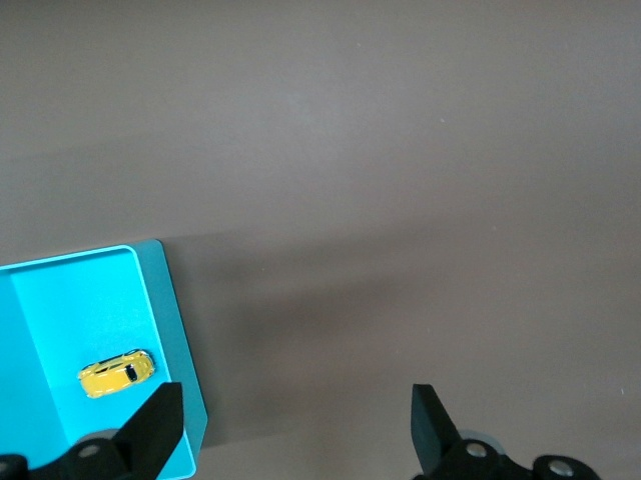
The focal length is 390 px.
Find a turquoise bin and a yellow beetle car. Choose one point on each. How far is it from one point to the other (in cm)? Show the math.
Turquoise bin: pixel (81, 309), depth: about 56.7 cm
Yellow beetle car: pixel (105, 377), depth: about 55.7 cm
Gap in the image plane: about 10.5 cm
Depth gap = 56.7 - 55.7 = 1.0 cm
Distance = sqrt(gap in the image plane^2 + depth gap^2) = sqrt(10.5^2 + 1.0^2) = 10.5 cm
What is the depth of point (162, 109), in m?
0.521
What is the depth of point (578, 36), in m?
0.523
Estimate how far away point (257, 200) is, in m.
0.549
